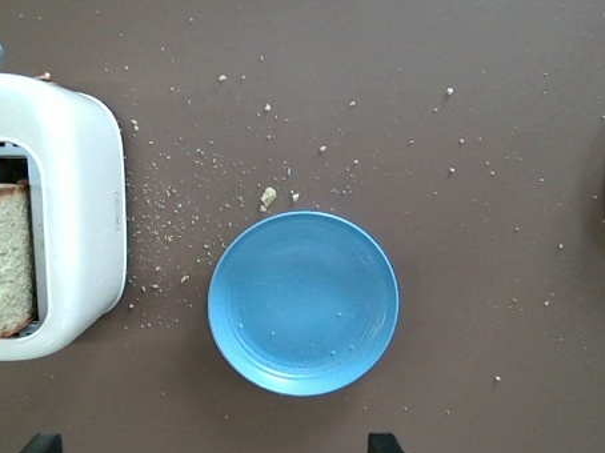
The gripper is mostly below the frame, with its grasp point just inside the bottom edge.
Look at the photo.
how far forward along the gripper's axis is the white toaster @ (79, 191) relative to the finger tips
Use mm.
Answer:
around 246 millimeters
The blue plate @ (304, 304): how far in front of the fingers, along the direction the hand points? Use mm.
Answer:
around 389 millimeters
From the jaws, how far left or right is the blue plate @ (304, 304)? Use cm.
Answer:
right: 6.9 centimeters
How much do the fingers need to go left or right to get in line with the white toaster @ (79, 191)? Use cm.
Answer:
left: 12.3 centimeters
